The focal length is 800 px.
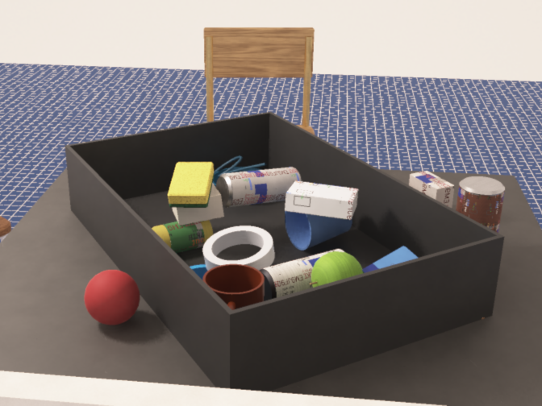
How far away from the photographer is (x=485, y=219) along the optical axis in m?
1.185

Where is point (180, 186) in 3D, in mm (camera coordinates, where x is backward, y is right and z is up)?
(-1191, -136, 25)

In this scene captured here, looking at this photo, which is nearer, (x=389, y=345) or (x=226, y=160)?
(x=389, y=345)

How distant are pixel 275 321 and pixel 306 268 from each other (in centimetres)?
20.9

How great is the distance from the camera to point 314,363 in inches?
37.34

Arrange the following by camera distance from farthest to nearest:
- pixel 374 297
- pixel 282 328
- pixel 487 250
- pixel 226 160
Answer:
pixel 226 160
pixel 487 250
pixel 374 297
pixel 282 328

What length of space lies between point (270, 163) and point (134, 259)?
49.3 centimetres

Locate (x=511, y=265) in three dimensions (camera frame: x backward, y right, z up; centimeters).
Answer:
(-122.1, 36.5, -9.5)

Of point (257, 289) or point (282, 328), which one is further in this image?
point (257, 289)

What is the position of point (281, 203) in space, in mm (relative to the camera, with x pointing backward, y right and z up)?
(-1409, 18, -1)

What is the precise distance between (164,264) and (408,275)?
305mm

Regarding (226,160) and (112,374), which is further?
(226,160)

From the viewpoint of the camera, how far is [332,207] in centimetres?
115.8

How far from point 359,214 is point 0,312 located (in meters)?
0.580

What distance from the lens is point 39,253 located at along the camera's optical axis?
1.226 metres

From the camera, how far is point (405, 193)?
1.192 meters

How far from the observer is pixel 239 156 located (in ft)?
4.724

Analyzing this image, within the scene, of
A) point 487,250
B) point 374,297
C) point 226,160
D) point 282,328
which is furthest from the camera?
point 226,160

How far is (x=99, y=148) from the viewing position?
1352 mm

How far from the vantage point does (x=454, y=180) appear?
1.530 metres

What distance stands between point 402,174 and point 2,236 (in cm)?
129.9

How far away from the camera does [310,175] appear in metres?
1.416

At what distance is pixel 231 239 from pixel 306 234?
15.2 cm
